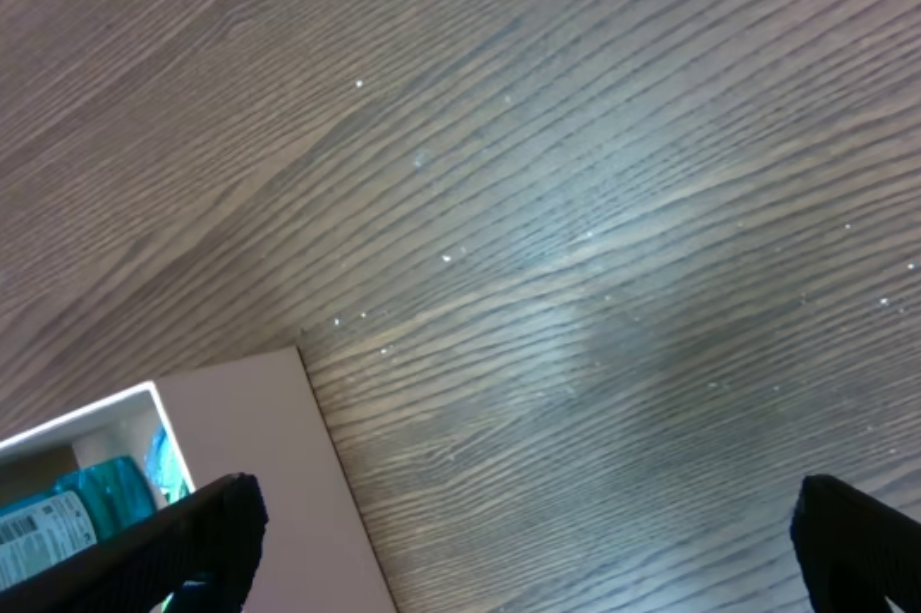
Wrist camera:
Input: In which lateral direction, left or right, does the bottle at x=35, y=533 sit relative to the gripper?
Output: left
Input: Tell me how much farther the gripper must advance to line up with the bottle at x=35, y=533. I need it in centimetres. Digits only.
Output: 14.0
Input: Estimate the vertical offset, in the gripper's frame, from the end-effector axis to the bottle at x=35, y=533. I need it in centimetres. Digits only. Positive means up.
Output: -16.1
